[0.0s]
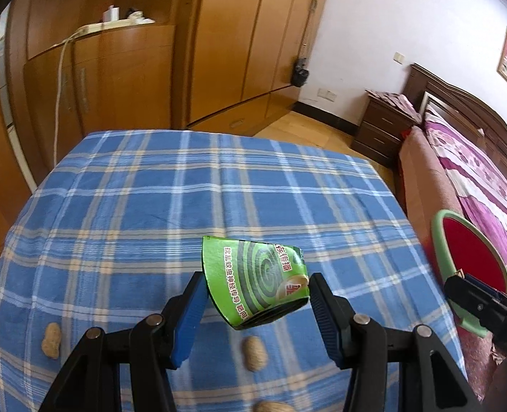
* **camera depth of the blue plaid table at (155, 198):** 238 mm.
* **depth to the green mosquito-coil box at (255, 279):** 112 mm.
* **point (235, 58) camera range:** 819 mm.
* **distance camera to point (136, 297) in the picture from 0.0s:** 155 mm.
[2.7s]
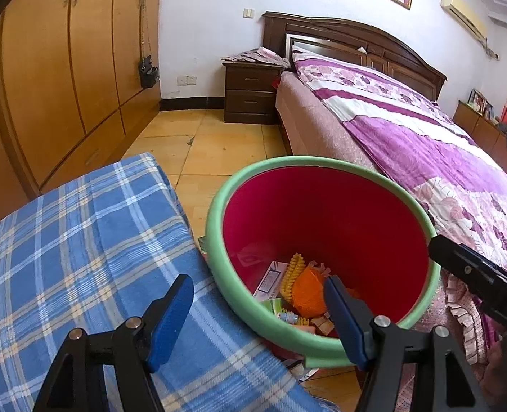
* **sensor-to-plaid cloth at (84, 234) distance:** 202 mm.
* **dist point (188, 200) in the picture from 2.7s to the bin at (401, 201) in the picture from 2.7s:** 972 mm.
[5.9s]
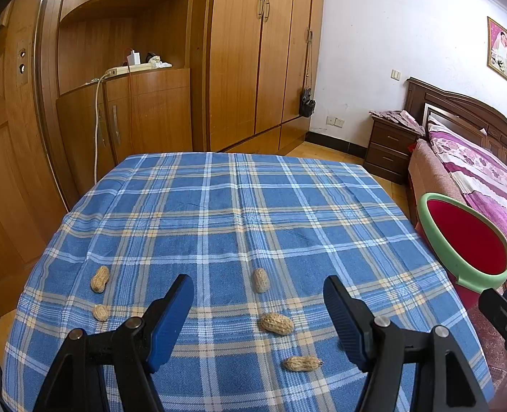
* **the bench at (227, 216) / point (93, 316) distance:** 211 mm.
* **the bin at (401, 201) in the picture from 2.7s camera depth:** 236 mm.
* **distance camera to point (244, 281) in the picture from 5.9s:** 213 mm.
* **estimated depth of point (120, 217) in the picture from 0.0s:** 210 mm.
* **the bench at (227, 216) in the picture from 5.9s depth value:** 299 mm.
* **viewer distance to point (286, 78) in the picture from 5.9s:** 1346 mm.
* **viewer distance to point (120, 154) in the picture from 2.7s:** 1231 mm.
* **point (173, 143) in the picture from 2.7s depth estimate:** 1447 mm.
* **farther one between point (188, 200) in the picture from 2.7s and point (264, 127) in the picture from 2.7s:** Point (264, 127) in the picture from 2.7s.
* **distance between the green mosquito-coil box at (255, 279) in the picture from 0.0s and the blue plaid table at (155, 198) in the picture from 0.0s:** 176 mm.
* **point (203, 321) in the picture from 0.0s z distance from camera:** 154 mm.
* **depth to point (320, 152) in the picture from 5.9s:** 2083 mm.
